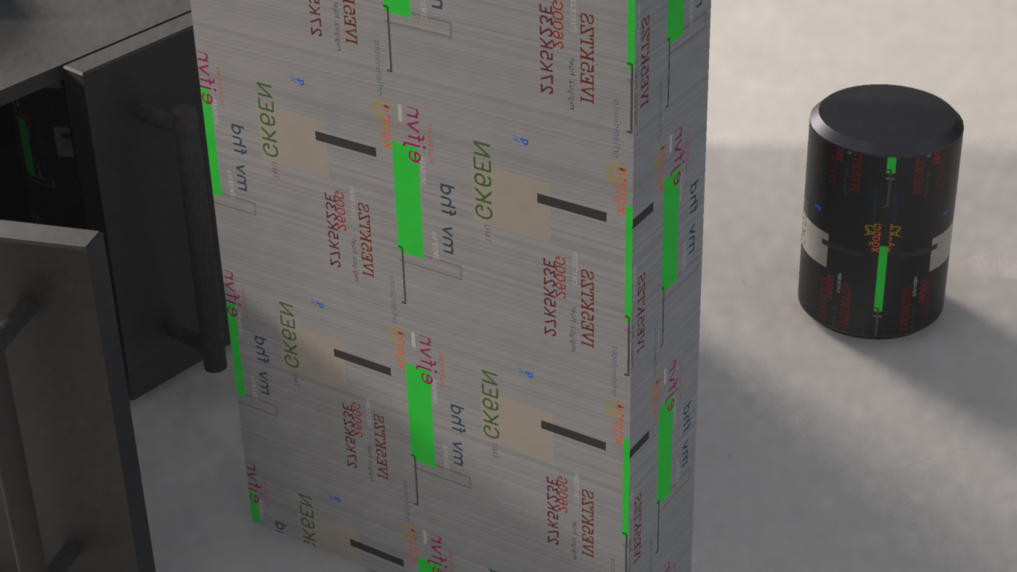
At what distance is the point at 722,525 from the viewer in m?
0.827

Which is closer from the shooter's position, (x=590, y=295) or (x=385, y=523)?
(x=590, y=295)

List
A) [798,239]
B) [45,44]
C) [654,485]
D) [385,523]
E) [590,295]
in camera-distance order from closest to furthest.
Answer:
[590,295]
[654,485]
[385,523]
[45,44]
[798,239]

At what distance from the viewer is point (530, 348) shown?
0.694 meters

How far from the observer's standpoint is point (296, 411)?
78.4 cm

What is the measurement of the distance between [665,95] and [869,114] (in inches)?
12.20

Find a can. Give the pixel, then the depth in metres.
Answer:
(879, 210), 0.907 metres

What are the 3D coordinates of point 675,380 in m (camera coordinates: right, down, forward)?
(0.063, 0.036, 0.710)

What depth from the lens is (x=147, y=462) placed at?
2.872 feet

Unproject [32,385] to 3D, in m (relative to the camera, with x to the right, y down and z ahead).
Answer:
(-0.185, 0.039, 0.735)

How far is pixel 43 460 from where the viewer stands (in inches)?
29.70

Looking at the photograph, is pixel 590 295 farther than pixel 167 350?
No

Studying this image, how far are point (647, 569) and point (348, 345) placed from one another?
146 millimetres

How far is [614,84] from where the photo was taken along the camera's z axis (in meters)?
0.618

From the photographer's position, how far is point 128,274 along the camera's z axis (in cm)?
88.4

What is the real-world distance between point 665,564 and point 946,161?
27.0 cm

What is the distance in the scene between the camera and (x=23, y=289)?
2.332 ft

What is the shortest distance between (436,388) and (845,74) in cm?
56.9
